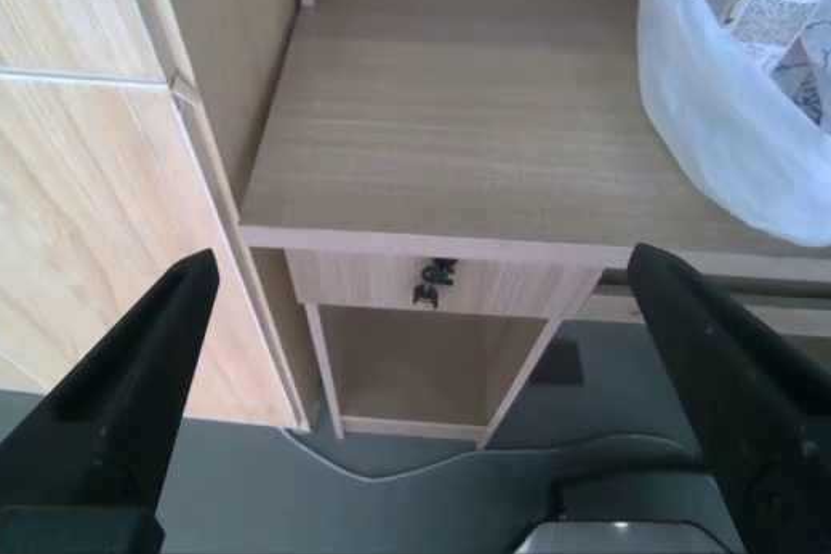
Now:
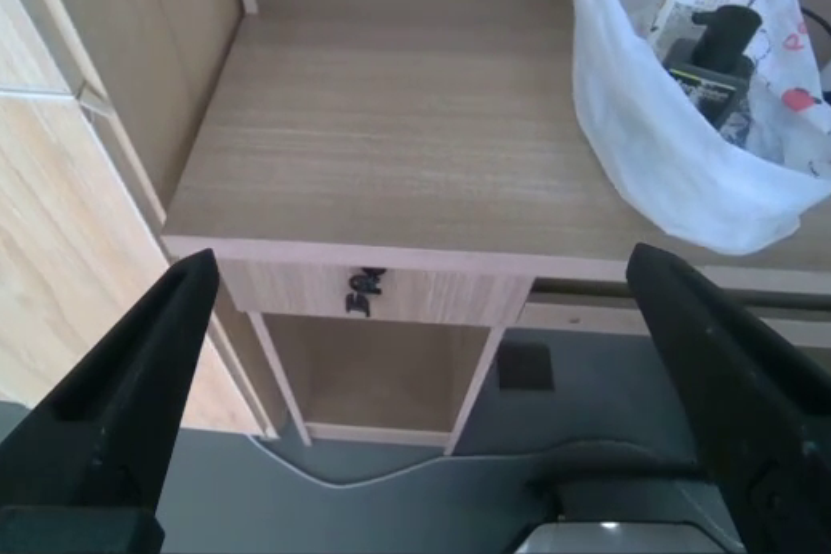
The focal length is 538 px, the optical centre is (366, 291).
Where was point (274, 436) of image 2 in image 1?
[307, 429]
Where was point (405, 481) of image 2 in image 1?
[439, 474]
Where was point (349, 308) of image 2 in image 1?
[417, 299]
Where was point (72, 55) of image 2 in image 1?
[168, 43]
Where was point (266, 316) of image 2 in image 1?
[322, 307]
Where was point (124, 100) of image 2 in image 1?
[207, 89]
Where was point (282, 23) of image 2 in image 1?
[339, 15]
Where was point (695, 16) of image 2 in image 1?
[777, 8]
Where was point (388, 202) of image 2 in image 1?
[462, 193]
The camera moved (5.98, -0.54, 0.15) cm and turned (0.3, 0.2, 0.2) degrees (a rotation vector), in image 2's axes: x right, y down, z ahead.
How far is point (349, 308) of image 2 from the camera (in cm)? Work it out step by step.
Match in image 1: (417, 299)
Lens distortion: small
With the camera's turn undone = (417, 299) rotated by (-0.3, -0.2, -0.2) degrees = (415, 302)
Shift in x = 415 - 349 = 66 px
Pixels from centre = 415 - 366 = 49 px
Depth = (focal length × move right - pixels from centre × move ahead) / shift = (538 × 5.98 - 49 × 0.15) / 66 = (3217.24 - 7.35) / 66 = 3209.89 / 66 = 48.6 cm
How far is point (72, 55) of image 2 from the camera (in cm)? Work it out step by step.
Match in image 1: (168, 43)
Lens distortion: small
With the camera's turn undone = (168, 43) rotated by (-0.3, -0.2, -0.2) degrees = (165, 47)
Shift in x = 165 - 72 = 93 px
Pixels from centre = 165 - 366 = -201 px
Depth = (focal length × move right - pixels from centre × move ahead) / shift = (538 × 5.98 - (-201) × 0.15) / 93 = (3217.24 - (-30.15)) / 93 = 3247.39 / 93 = 34.9 cm
